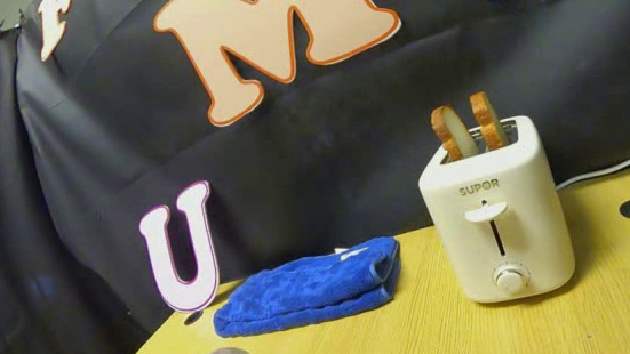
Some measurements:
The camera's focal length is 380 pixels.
Question: What's the camera's distance to point x=486, y=145?
Answer: About 385 millimetres.

Question: what is distance of point x=366, y=63 to the camera
Answer: About 577 millimetres.

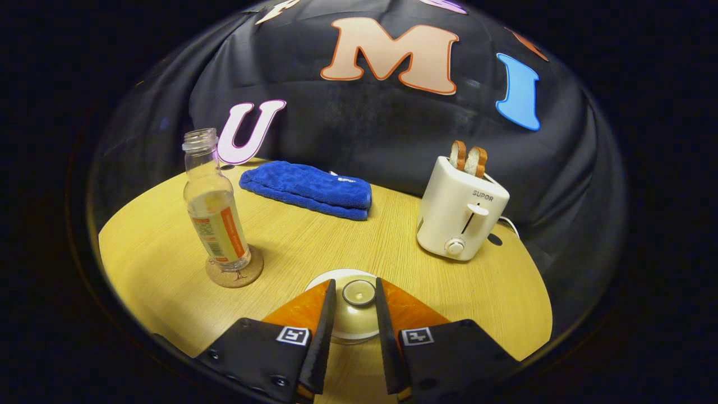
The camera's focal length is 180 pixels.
Question: What's the camera's distance to the white teacup lid @ x=349, y=328?
Answer: About 108 millimetres.

Question: what is distance of the folded blue cloth @ x=308, y=191 to the camera
Answer: About 387 millimetres.

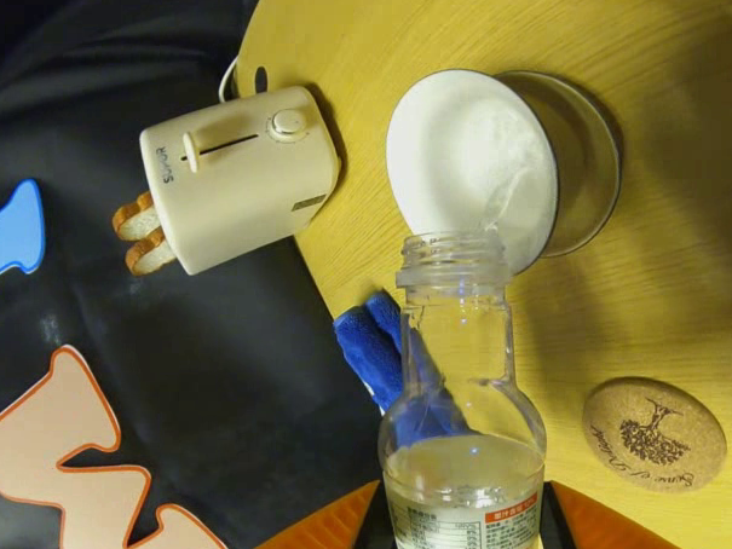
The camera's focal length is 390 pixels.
Question: What's the camera's distance to the teacup @ x=477, y=163?
Answer: About 142 millimetres.

Question: what is distance of the cork coaster @ x=653, y=434 to the camera
Answer: About 137 millimetres.

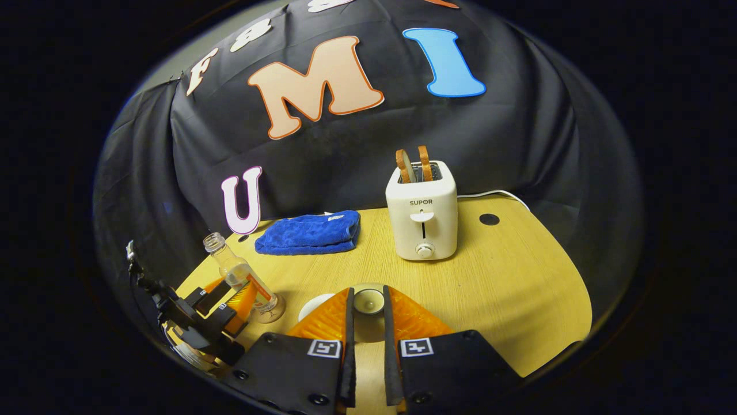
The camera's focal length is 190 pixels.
Question: What's the camera's distance to point x=327, y=227?
Answer: About 520 millimetres.

Question: what is distance of the white ceramic teacup lid @ x=368, y=301 to the camera
Answer: About 127 millimetres.

